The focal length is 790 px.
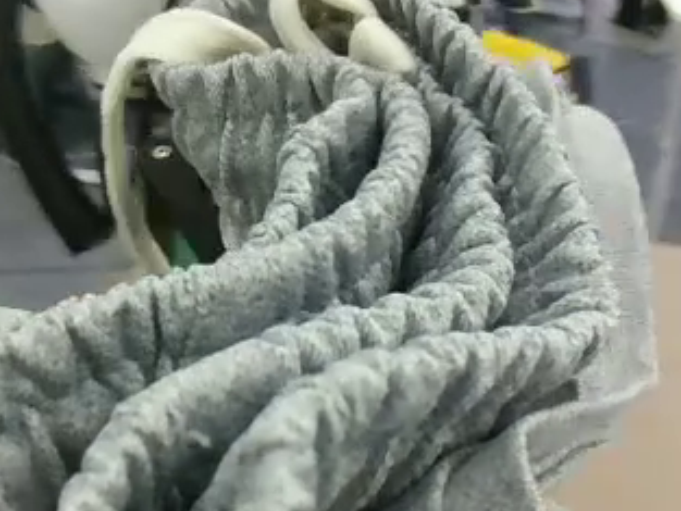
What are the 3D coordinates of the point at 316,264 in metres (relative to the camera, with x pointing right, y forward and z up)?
(-0.003, 0.115, -0.001)

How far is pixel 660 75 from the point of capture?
3.542 m

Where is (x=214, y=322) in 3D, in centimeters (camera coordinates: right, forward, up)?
(-1.7, 10.5, -0.9)

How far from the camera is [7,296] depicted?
2.152m

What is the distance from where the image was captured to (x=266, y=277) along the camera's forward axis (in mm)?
110

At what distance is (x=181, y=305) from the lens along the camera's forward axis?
103 mm

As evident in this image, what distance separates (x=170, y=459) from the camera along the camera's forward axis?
8.9cm

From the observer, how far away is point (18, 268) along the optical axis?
7.438ft

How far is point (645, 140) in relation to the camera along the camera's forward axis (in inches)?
115.77

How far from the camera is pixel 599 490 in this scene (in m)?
0.498

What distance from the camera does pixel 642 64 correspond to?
11.935ft
